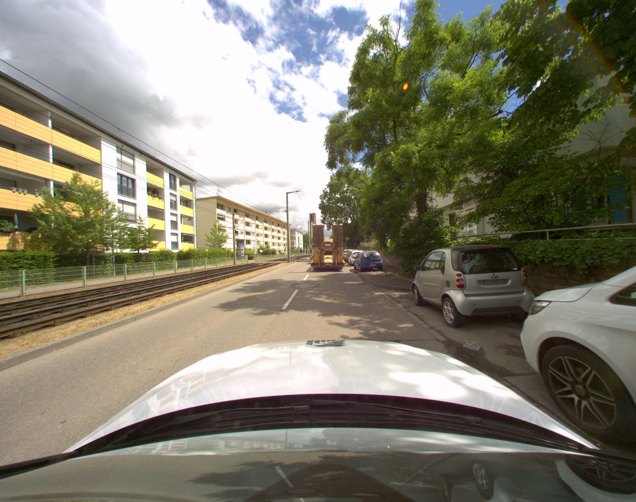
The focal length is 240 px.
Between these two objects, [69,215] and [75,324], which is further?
[69,215]

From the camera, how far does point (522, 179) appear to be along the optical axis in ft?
18.8

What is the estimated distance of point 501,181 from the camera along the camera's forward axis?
7.05m

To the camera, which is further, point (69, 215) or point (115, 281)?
point (69, 215)

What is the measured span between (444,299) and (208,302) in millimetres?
6574

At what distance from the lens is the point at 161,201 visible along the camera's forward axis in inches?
1219

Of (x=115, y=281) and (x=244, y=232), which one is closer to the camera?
(x=115, y=281)

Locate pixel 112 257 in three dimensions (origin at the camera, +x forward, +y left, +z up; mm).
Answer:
(21459, 18968, -706)

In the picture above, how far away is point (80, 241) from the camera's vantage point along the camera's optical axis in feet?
56.3

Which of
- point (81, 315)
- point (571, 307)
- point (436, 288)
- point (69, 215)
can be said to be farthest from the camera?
point (69, 215)

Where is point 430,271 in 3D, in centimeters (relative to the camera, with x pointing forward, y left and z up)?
(551, -250, -51)

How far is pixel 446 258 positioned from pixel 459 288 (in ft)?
2.24

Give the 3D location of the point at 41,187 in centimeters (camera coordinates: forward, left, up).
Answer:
(1858, 2195, 476)

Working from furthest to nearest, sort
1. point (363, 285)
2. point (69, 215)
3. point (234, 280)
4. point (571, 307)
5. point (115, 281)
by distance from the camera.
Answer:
point (69, 215)
point (115, 281)
point (234, 280)
point (363, 285)
point (571, 307)

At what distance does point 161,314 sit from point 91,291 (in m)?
8.82

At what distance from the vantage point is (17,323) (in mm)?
6282

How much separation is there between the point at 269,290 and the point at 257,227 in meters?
71.7

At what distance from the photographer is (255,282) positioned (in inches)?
471

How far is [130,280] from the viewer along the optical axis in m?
15.6

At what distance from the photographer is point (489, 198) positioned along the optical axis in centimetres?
642

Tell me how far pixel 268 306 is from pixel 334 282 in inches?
203

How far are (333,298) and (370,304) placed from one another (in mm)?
1368

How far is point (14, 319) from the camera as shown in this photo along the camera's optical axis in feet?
20.7
